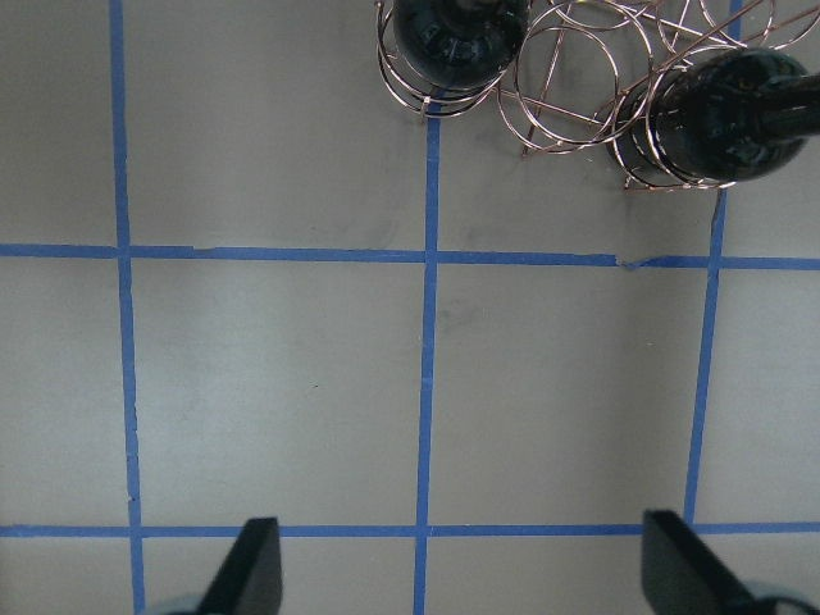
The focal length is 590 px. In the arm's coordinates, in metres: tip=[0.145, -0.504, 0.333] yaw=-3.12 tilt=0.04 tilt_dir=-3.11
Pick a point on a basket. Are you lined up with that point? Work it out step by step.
Basket: pixel (575, 77)
Where the gripper would land: (412, 341)
Error right in the picture ≈ 0.132 m
Error up in the picture ≈ 0.208 m
Picture right, in the arm's axes = (cos(yaw), sin(yaw)) = (cos(-3.12), sin(-3.12)) = (-1.000, -0.022)
Picture up, in the arm's axes = (-sin(yaw), cos(yaw)) = (0.022, -1.000)
Move = error right * picture right + error up * picture up = 0.132 * (-1.000, -0.022) + 0.208 * (0.022, -1.000) = (-0.127, -0.211) m
Goal = tip + move = (0.145, -0.504) + (-0.127, -0.211) = (0.018, -0.715) m
Length of the move = sqrt((-0.127)^2 + (-0.211)^2) = 0.246 m
Lined up (within 0.02 m)? 0.246 >= 0.02, so no
